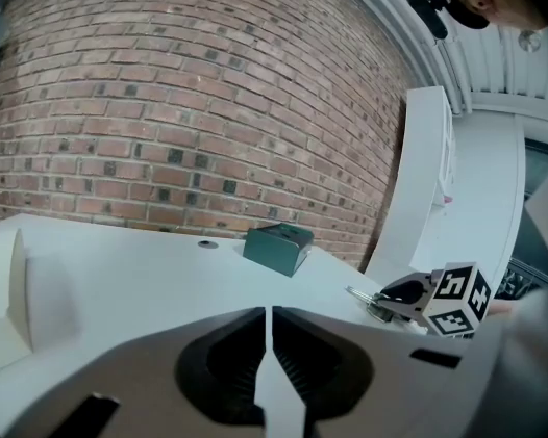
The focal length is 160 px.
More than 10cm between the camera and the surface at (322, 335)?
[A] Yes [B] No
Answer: B
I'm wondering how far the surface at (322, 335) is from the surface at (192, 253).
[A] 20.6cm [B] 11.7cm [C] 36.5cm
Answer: C
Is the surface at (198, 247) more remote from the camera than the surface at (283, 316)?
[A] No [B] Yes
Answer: B
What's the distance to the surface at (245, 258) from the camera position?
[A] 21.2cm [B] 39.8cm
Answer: B
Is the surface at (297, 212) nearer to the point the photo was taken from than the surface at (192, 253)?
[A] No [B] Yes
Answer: A
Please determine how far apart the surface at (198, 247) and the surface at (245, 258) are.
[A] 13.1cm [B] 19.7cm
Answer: A
